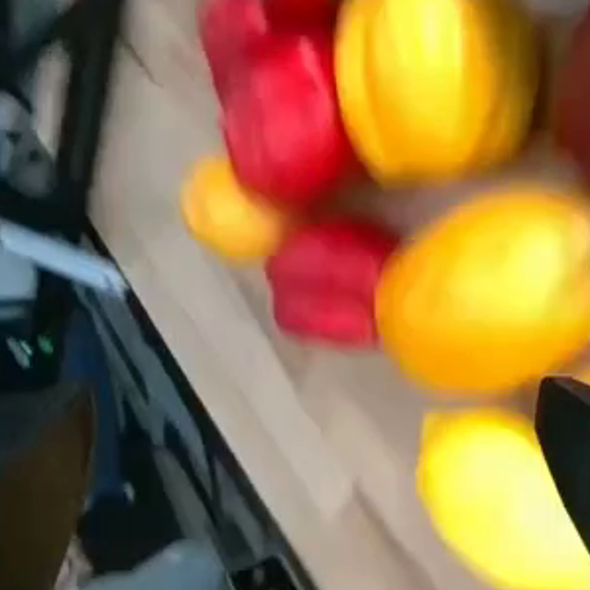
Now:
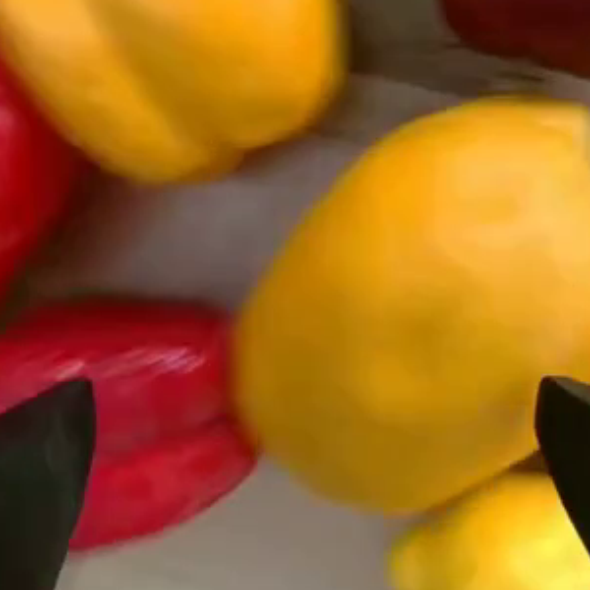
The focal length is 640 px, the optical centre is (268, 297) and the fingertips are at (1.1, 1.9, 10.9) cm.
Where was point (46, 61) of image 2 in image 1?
[344, 100]
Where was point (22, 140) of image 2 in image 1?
[334, 130]
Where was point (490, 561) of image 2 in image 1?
[456, 439]
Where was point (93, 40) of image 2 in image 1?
[362, 96]
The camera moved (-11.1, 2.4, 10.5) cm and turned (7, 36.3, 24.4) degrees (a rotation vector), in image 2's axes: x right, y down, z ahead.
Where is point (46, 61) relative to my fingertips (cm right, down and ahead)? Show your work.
In image 1: (344, 100)
Lens distortion: small
With the camera's turn undone = (344, 100) rotated by (-7, -36.3, -24.4) degrees = (-168, 237)
Disparity in x = -168 - 46 = -214 px
Pixels from centre = -168 - 268 = -436 px
Depth = (focal length × move right - pixels from centre × move ahead) / disparity = (640 × (-11.1) - (-436) × 10.5) / (-214) = (-7104 - (-4578)) / (-214) = -2526 / (-214) = 11.8 cm
Right of the camera = (x - centre x) × depth / focal length = (46 - 268) × 11.8 / 640 = -4.1 cm
Down from the camera = (y - centre y) × depth / focal length = (61 - 297) × 11.8 / 640 = -4.4 cm
Offset = (right, down, depth) - fingertips = (-4.1, -4.4, 11.8) - (1.1, 1.9, 10.9) = (-5.2, -6.3, 0.9) cm
If I closed now, would that point be between the fingertips? no
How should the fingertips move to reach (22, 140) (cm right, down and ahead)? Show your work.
In image 1: (334, 130)
Lens distortion: small
With the camera's turn undone = (334, 130) rotated by (-7, -36.3, -24.4) degrees = (-166, 272)
Disparity in x = -166 - 22 = -188 px
Pixels from centre = -166 - 268 = -434 px
Depth = (focal length × move right - pixels from centre × move ahead) / disparity = (640 × (-11.1) - (-434) × 10.5) / (-188) = (-7104 - (-4557)) / (-188) = -2547 / (-188) = 13.5 cm
Right of the camera = (x - centre x) × depth / focal length = (22 - 268) × 13.5 / 640 = -5.2 cm
Down from the camera = (y - centre y) × depth / focal length = (140 - 297) × 13.5 / 640 = -3.3 cm
Offset = (right, down, depth) - fingertips = (-5.2, -3.3, 13.5) - (1.1, 1.9, 10.9) = (-6.3, -5.2, 2.6) cm
If I closed now, would that point be between the fingertips? no
